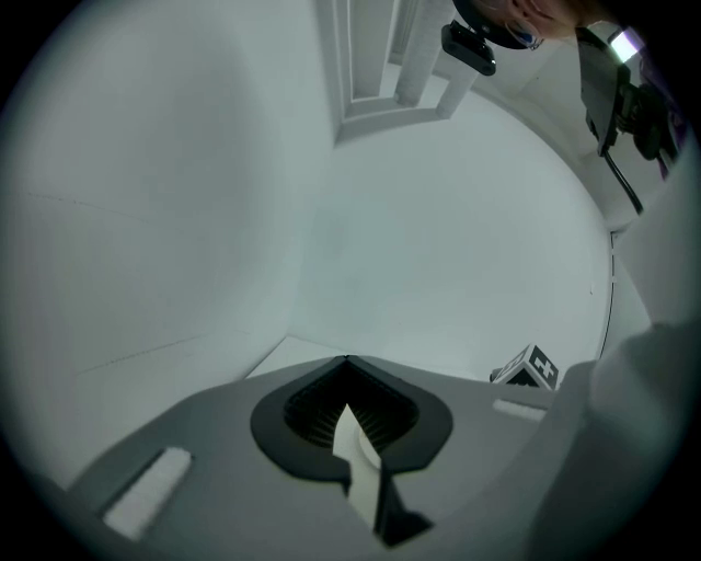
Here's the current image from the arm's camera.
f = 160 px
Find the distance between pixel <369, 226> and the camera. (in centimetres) Looks like 59.9 centimetres.
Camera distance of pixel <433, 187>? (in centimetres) 59.6 centimetres or so.
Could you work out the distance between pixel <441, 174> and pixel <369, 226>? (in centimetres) Estimated: 41.6 centimetres.
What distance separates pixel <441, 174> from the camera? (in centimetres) Estimated at 59.6 centimetres.
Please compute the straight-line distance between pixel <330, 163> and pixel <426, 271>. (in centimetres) The distance is about 58.2 centimetres.
